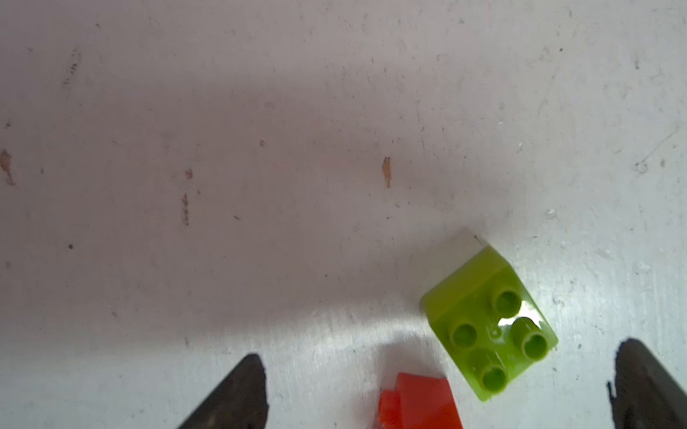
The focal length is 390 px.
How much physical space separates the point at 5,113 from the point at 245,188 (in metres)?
0.078

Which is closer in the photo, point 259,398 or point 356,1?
point 259,398

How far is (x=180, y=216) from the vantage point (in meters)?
0.145

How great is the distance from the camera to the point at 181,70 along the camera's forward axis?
0.446ft

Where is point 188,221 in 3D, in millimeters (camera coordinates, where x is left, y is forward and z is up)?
(51, 145, -1)

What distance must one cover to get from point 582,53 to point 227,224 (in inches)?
5.36

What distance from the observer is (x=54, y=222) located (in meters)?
0.149

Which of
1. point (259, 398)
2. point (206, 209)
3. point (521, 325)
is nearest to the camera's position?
point (259, 398)

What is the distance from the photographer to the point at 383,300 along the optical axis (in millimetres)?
145

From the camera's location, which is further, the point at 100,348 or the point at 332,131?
the point at 100,348

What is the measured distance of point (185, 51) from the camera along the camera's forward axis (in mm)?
135

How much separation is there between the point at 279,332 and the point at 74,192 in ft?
0.263

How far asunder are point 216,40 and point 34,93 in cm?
6.0

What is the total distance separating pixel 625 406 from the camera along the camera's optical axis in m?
0.085

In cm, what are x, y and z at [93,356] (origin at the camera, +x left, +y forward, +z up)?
(8.2, 15.7, -4.3)

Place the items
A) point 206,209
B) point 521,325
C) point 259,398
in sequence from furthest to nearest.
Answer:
1. point 206,209
2. point 521,325
3. point 259,398

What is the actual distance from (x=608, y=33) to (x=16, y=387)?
0.764 ft

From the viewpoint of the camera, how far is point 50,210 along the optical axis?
148mm

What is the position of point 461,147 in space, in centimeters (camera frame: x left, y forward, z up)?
(-4.2, 13.3, 2.2)

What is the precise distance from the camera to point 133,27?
13.5 centimetres

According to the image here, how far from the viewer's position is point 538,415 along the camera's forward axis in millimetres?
150

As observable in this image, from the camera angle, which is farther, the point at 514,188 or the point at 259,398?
the point at 514,188

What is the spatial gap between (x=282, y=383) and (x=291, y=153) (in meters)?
0.076
